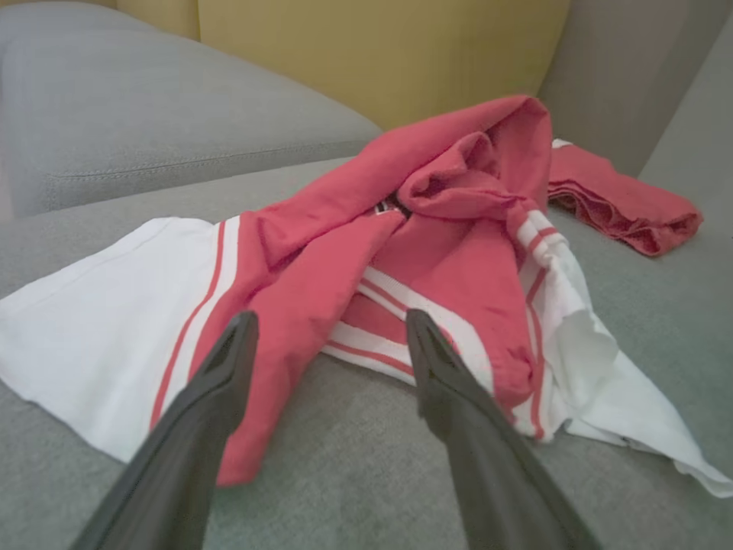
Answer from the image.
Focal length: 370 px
Order the point at [476, 363] and the point at [586, 409] by distance to the camera: which is closest?
the point at [476, 363]
Depth comparison between the crumpled garment seen at [314, 276] and the point at [82, 431]: which is farther?
the crumpled garment seen at [314, 276]
Tell me the distance from the camera to the point at [540, 352]. Say it as you would aloud.
seventeen centimetres
What distance is there between the crumpled garment seen at [314, 276] and the point at [586, 409]? Say it as you would aloud.
fourteen centimetres
